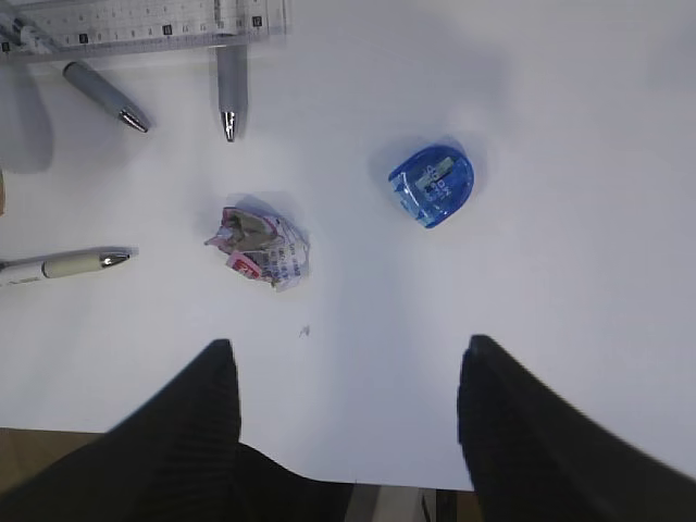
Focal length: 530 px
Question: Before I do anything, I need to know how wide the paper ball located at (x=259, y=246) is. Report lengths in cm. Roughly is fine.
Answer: 4 centimetres

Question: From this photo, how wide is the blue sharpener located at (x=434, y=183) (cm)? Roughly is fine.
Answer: 4 centimetres

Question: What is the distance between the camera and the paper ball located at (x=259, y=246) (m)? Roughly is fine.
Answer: 0.29 metres

